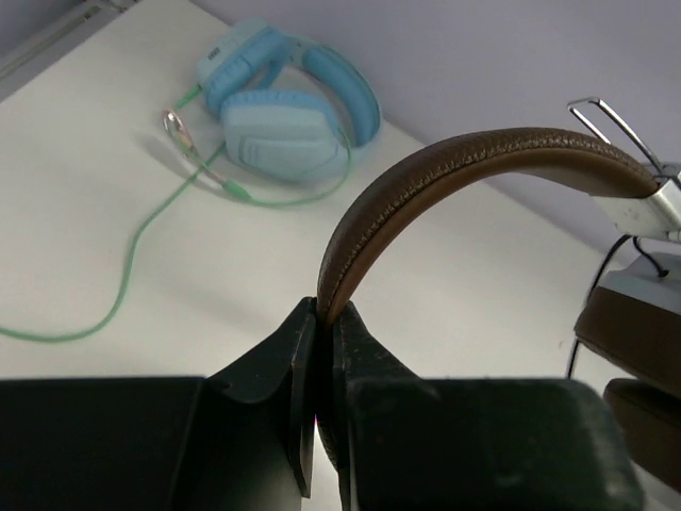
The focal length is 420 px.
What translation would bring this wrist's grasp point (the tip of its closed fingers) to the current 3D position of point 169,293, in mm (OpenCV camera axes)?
(-144, 11, 209)

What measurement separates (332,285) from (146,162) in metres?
0.355

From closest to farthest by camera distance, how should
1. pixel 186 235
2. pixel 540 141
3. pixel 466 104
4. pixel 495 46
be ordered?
pixel 540 141 → pixel 186 235 → pixel 495 46 → pixel 466 104

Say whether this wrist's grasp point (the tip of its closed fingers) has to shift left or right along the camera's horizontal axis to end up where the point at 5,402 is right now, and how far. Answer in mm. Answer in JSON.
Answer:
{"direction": "left", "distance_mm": 21}

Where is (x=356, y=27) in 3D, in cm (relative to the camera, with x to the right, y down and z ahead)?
(1.6, -27.7, 48.9)

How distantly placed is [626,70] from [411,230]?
28.1 cm

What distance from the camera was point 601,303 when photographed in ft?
0.555

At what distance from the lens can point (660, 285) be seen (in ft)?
0.496

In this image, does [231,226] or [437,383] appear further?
[231,226]

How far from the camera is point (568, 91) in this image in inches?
18.55

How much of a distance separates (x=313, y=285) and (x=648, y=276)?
0.297 m

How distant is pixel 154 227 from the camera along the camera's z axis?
0.378 metres

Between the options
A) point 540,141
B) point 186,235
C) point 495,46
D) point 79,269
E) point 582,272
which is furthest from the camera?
point 582,272

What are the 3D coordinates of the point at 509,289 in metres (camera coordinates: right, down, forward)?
(0.208, 0.034, 0.521)

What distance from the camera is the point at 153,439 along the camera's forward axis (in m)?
0.031

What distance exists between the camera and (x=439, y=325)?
455mm

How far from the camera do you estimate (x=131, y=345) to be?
329mm

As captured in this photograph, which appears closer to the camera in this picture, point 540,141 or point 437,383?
point 437,383

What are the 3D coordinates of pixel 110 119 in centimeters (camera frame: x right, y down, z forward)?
(-23.0, -14.0, 40.7)

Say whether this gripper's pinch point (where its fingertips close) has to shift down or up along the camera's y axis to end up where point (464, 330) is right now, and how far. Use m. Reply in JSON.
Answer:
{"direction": "down", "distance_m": 0.061}

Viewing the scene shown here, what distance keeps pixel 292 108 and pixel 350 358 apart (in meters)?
0.336

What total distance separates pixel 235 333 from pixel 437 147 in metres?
0.290

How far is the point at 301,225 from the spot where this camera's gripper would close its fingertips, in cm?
29.9

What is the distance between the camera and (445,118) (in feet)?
1.792

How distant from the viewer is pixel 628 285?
161 mm

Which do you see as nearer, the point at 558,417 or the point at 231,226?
the point at 558,417
